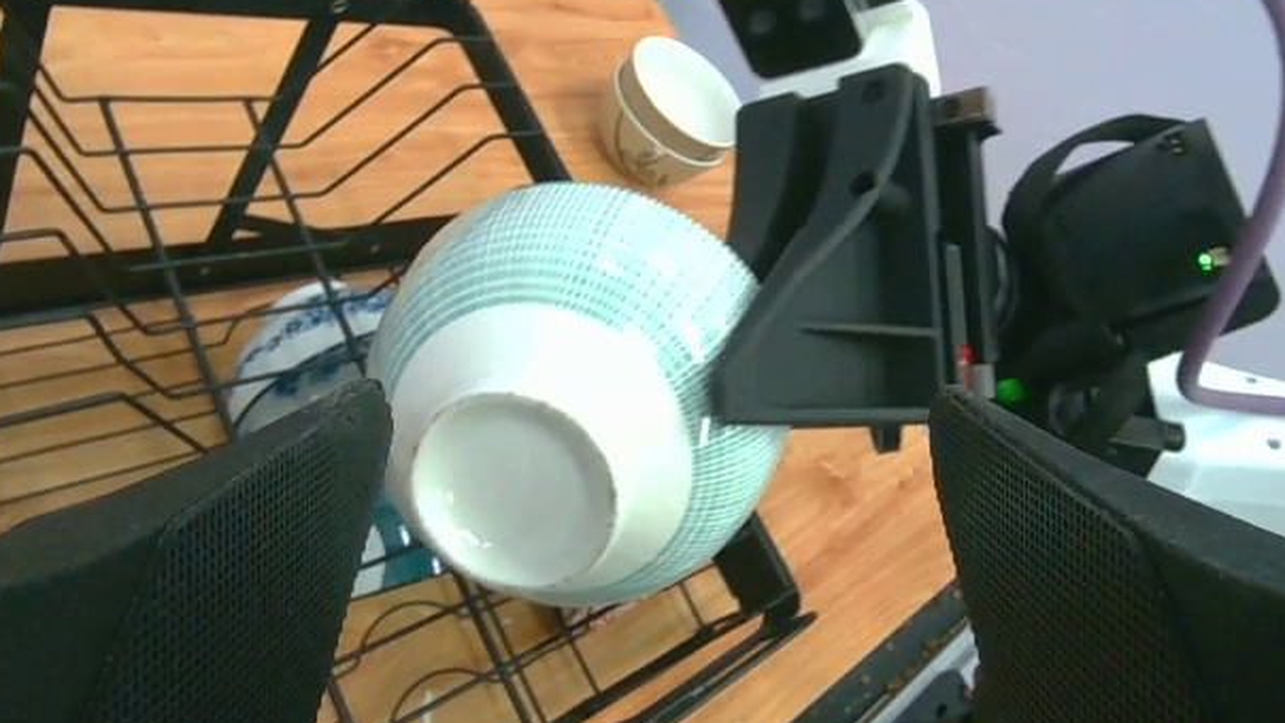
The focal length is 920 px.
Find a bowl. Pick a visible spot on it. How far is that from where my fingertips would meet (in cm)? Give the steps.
Where the fingertips would meet: pixel (652, 400), depth ≈ 14.9 cm
Bowl: pixel (575, 483), depth ≈ 19.0 cm
Ahead = object depth − fingertip depth = 19.0 − 14.9 = 4.1 cm
Right of the fingertips ≈ -1.6 cm
Down from the fingertips ≈ 2.2 cm
Total distance = √(ahead² + right² + down²) = √(4.1² + (-1.6)² + 2.2²) = 4.9 cm
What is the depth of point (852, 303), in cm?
24.2
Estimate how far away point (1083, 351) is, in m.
0.325
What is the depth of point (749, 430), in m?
0.211
